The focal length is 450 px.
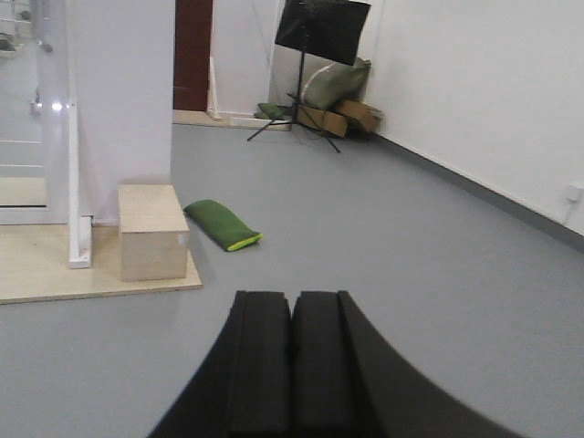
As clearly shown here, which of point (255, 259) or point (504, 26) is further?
point (504, 26)

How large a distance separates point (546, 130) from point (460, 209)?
67.2 cm

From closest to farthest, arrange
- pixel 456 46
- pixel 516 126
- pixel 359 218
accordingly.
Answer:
pixel 359 218
pixel 516 126
pixel 456 46

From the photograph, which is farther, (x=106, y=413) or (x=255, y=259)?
(x=255, y=259)

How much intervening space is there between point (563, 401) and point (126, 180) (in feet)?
6.001

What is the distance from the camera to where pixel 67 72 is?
1774 mm

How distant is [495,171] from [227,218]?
1916 mm

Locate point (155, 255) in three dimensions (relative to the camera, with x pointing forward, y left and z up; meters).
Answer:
(1.661, 0.501, -0.189)

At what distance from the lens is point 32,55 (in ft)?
5.680

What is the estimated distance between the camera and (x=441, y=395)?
0.088 m

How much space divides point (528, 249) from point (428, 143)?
4.752ft

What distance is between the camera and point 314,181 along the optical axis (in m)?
3.069

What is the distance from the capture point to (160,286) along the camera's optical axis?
1.665 metres

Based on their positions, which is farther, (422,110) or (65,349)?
(422,110)

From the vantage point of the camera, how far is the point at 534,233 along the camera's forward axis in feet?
8.784

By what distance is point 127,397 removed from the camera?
3.935ft

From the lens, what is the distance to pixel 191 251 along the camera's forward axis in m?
1.970

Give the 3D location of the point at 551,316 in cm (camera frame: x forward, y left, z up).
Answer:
(184.5, -104.3, -45.5)

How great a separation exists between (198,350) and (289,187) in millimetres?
1618

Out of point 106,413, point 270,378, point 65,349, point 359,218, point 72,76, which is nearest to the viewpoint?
point 270,378

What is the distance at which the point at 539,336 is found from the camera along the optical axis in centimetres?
170.4

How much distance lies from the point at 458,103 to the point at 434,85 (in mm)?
318

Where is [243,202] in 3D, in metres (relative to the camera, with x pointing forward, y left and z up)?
(2.573, 0.282, 0.009)
